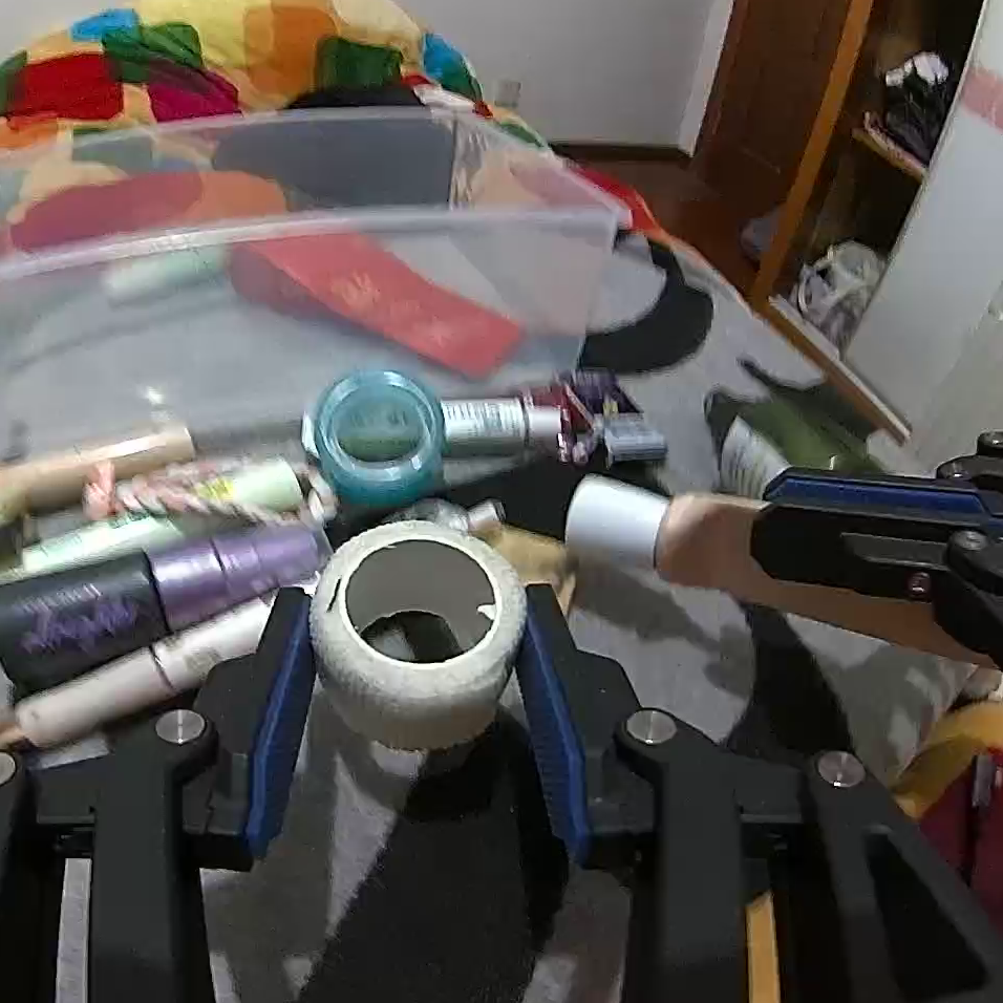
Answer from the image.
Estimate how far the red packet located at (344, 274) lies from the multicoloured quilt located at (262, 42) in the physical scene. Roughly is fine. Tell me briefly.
Straight line: 31 in.
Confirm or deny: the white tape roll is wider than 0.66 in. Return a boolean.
true
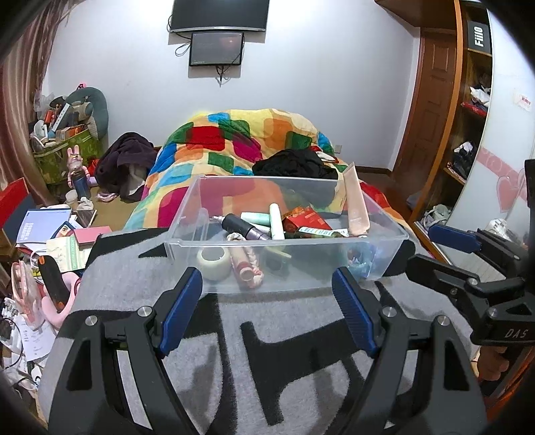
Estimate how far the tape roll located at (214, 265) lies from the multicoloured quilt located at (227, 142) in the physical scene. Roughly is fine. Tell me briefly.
Straight line: 27 in.
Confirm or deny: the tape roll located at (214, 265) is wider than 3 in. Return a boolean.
false
